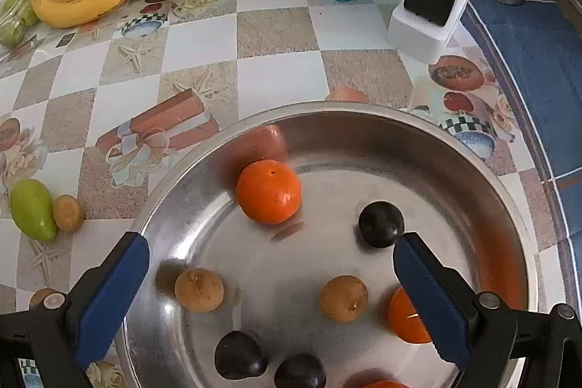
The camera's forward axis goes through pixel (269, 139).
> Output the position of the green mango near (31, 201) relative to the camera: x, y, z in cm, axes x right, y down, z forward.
(-17.3, 3.9, 17.7)
